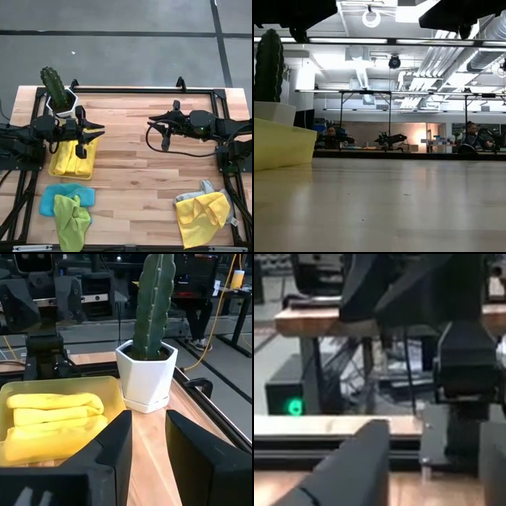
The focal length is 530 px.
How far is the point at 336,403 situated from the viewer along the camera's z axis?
2.102 meters

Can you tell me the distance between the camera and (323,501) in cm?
6.9

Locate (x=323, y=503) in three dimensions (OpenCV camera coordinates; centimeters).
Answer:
(-0.7, 1.6, 6.9)

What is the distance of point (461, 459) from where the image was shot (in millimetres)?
655

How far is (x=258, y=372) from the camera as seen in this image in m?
3.563

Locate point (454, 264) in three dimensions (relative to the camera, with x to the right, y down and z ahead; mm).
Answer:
(46, -71, 322)

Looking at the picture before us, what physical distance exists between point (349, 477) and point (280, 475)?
62.6cm

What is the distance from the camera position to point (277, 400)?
6.811 ft

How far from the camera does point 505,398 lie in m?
0.673

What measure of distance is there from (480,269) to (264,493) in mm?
420

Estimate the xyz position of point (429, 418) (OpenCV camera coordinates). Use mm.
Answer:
(71, 53, 750)

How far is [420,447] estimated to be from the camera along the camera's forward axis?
720 millimetres

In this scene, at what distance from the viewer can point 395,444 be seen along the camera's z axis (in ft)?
2.383

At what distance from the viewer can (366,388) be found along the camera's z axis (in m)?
2.569
